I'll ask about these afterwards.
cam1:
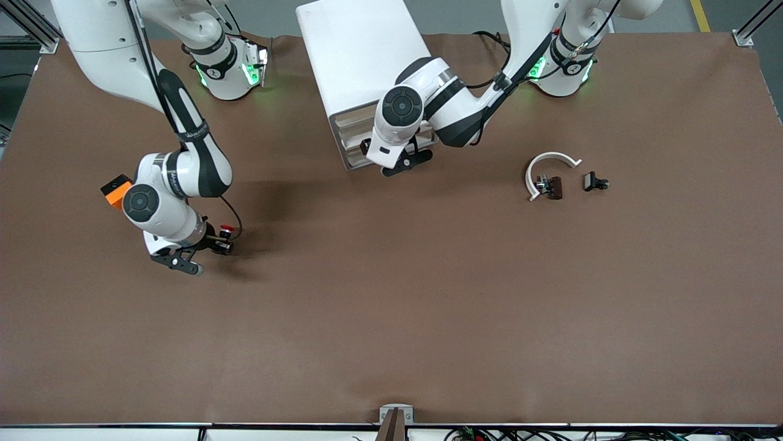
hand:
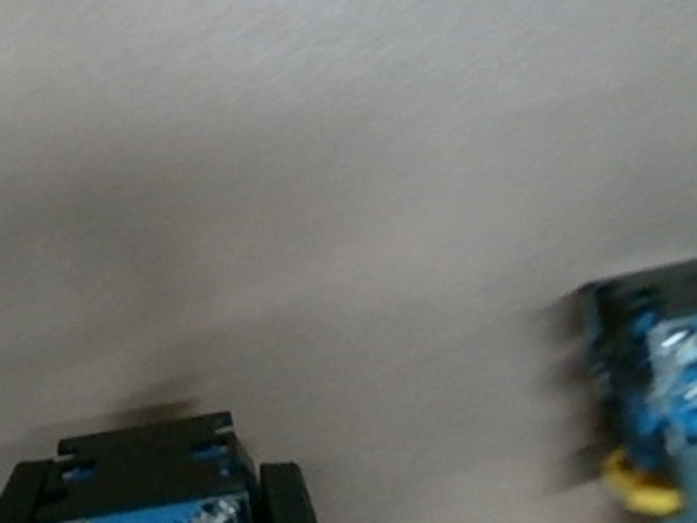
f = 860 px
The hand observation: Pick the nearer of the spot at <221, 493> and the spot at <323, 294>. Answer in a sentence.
The spot at <221, 493> is nearer.
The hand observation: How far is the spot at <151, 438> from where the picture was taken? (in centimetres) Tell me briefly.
14.6 centimetres, roughly.
